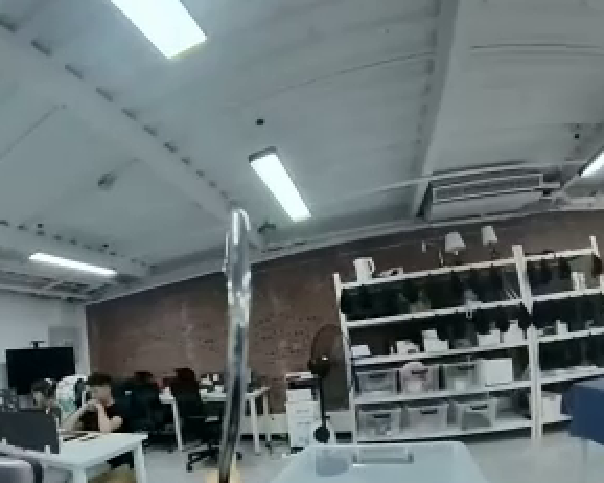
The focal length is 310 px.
distance camera to pixel (172, 435): 12.5 feet
point-to-point distance pixel (419, 241)–pixel (283, 371): 8.2 feet
depth excess of pixel (153, 352) over pixel (452, 389): 4.7 feet
which nearer pixel (283, 371) vs pixel (356, 155): pixel (356, 155)
real distance pixel (523, 404) to pixel (172, 435): 15.8 feet
more remote of pixel (523, 404) and pixel (419, 241): pixel (419, 241)
